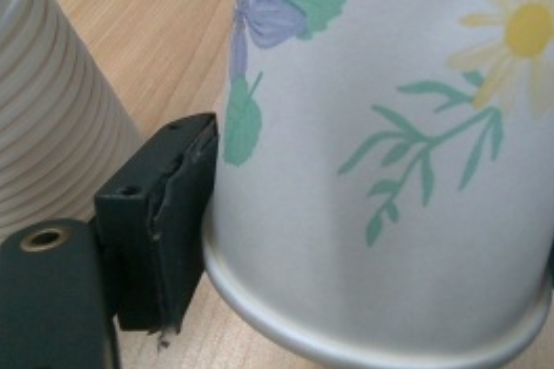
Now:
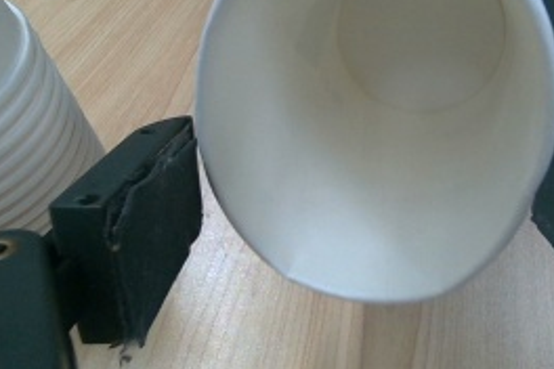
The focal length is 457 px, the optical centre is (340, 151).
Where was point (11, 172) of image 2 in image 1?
[15, 124]
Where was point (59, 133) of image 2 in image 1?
[67, 82]
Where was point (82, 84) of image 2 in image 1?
[104, 37]
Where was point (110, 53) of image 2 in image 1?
[131, 4]
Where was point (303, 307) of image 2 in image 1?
hidden
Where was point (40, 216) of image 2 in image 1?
[52, 172]
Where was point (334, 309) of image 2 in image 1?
hidden
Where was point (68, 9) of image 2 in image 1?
out of view
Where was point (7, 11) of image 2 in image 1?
out of view
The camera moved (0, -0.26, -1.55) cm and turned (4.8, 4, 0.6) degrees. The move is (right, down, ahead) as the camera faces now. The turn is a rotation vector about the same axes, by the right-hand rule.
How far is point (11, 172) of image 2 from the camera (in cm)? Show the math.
Match in image 1: (15, 124)
Lens distortion: small
Corrected for the turn = (15, 124) rotated by (-4.8, -4, -0.6) degrees = (-35, 166)
Shift in x = -35 − 11 = -46 px
Pixels from centre = -35 − 340 = -375 px
Depth = (focal length × move right − pixels from centre × move ahead) ÷ shift = (457 × 0 − (-375) × (-1.55)) ÷ (-46) = (0 − 581.25) ÷ (-46) = -581.25 ÷ (-46) = 12.6 cm
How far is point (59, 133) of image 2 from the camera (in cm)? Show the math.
Match in image 1: (67, 82)
Lens distortion: small
Corrected for the turn = (67, 82) rotated by (-4.8, -4, -0.6) degrees = (24, 122)
Shift in x = 24 − 59 = -35 px
Pixels from centre = 24 − 340 = -316 px
Depth = (focal length × move right − pixels from centre × move ahead) ÷ shift = (457 × 0 − (-316) × (-1.55)) ÷ (-35) = (0 − 489.8) ÷ (-35) = -489.8 ÷ (-35) = 14.0 cm
